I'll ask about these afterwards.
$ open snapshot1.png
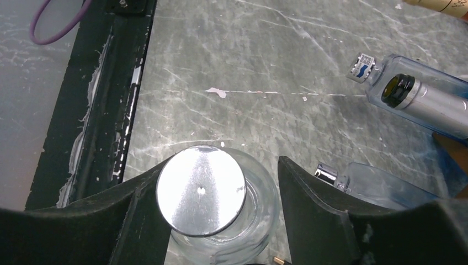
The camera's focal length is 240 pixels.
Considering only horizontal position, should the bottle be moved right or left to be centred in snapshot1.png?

Left

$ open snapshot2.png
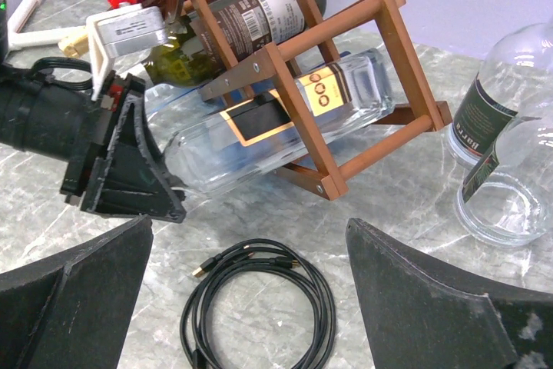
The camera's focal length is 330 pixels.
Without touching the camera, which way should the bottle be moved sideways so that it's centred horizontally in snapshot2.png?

Left

